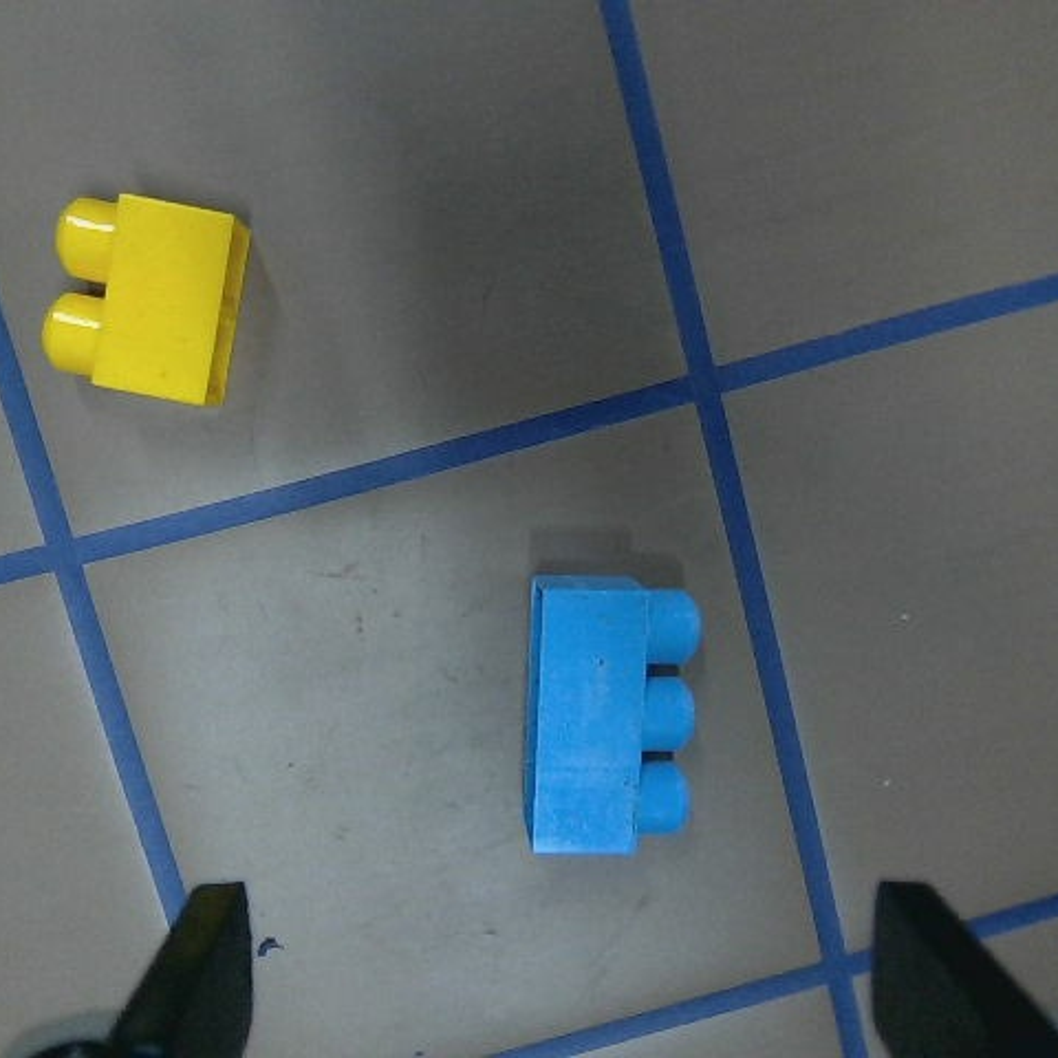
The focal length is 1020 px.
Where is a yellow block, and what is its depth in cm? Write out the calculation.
Position in the image: (166, 258)
Edges: (127, 391), (159, 202)
Size in pixels = √((159 − 127)² + (391 − 202)²) = 192 px
Real size ≈ 5.9 cm
Depth = focal length × real size / size in pixels = 1020 × 5.9 / 192 = 31.3 cm
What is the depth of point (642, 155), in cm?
33.5
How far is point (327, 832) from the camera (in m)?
0.357
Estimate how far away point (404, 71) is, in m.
0.325
